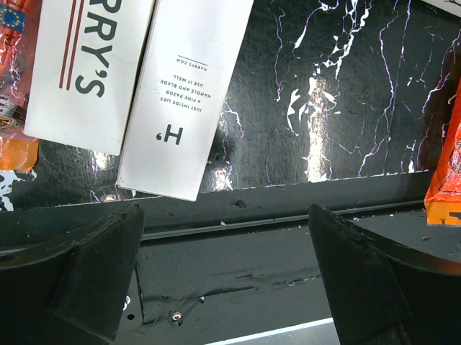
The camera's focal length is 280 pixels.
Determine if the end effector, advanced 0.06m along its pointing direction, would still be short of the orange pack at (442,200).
yes
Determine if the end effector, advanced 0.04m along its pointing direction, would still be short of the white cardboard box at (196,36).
yes
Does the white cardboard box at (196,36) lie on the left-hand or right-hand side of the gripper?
left
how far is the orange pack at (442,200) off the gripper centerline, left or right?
right: 22.0cm
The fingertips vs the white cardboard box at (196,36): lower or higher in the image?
lower
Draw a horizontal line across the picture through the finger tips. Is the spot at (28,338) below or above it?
below
